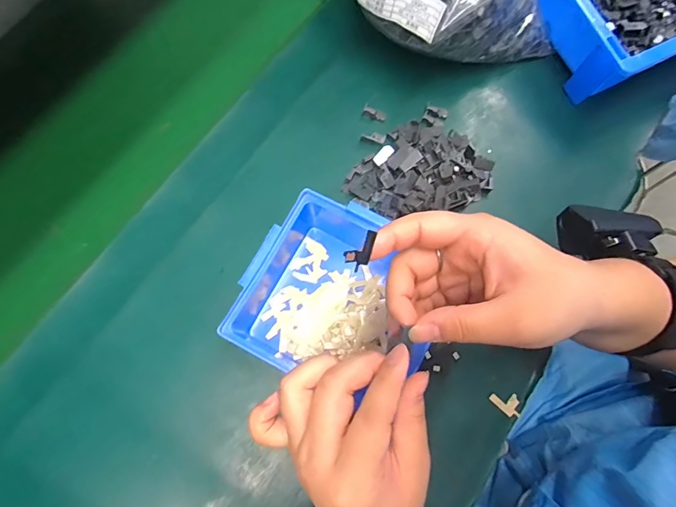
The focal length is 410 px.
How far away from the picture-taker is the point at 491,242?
0.21m

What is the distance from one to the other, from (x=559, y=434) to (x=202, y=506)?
30.7 centimetres

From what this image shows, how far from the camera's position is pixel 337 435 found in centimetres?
21.0

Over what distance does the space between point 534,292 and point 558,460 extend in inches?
9.38

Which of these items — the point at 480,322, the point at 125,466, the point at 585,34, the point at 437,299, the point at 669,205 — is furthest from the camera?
the point at 669,205

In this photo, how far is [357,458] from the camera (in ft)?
0.65

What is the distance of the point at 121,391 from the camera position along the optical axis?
32.4cm

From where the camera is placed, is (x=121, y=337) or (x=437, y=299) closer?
(x=437, y=299)

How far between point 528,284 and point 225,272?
0.24m

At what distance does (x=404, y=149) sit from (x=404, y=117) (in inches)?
2.00

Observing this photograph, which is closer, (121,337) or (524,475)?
(121,337)

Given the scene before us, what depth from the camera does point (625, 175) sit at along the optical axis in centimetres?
36.9

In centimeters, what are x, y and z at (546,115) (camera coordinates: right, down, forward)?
(21.0, -13.9, 40.5)

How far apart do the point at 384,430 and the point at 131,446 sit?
222 mm

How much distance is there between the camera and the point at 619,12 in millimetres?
387

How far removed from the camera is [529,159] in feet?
1.27

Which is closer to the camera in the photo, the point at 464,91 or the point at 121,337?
the point at 121,337

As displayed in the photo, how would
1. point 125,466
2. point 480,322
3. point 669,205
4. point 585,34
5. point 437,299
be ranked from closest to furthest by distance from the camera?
point 480,322 → point 437,299 → point 125,466 → point 585,34 → point 669,205

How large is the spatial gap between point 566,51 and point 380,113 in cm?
19.0

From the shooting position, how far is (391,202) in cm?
36.2

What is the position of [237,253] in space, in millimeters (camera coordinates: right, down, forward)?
(-85, 0, 361)

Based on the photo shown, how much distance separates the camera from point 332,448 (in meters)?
0.21

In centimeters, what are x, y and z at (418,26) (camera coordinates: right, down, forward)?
(6.6, -18.5, 33.4)
